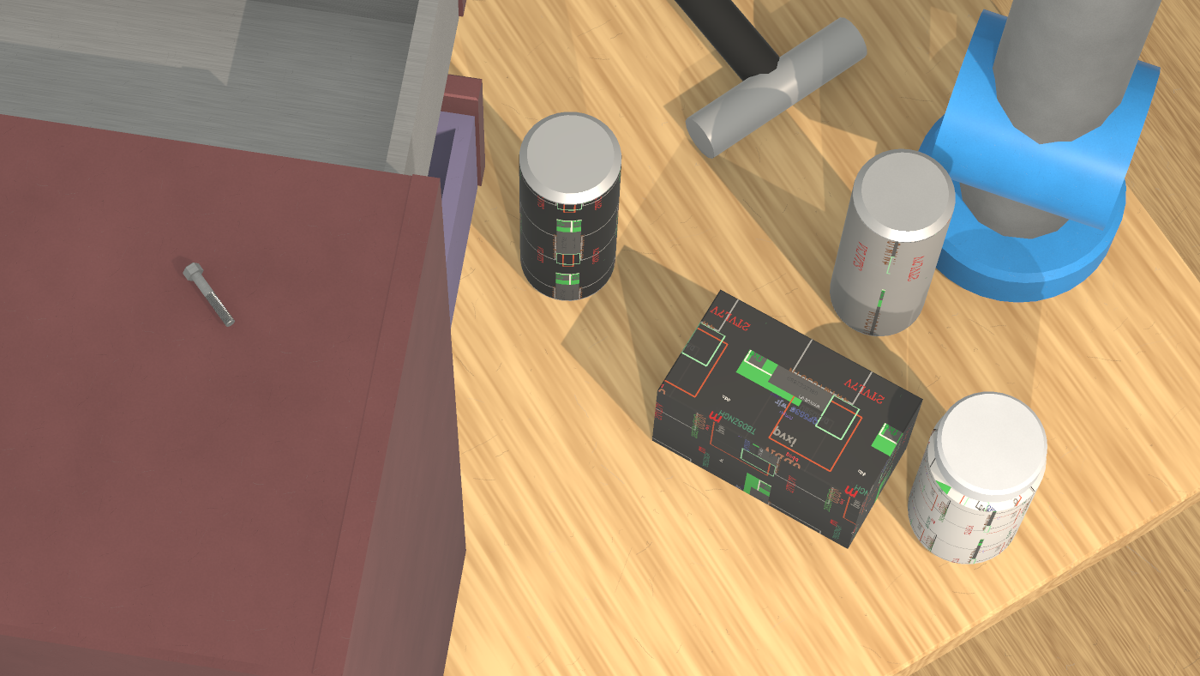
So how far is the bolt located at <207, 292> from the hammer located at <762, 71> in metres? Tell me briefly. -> Best guess: 0.60 m.
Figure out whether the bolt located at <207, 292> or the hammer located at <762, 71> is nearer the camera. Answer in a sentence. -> It's the bolt.
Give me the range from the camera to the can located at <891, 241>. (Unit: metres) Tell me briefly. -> About 1.48 m.
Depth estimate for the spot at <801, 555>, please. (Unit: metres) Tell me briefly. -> About 1.55 m from the camera.
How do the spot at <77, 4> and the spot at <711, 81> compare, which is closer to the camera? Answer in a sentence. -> It's the spot at <77, 4>.
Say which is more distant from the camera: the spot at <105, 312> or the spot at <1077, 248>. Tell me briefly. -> The spot at <1077, 248>.
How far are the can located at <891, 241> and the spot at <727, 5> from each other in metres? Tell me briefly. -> Around 0.23 m, point to point.
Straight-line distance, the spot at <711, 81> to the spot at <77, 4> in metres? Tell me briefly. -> About 0.48 m.
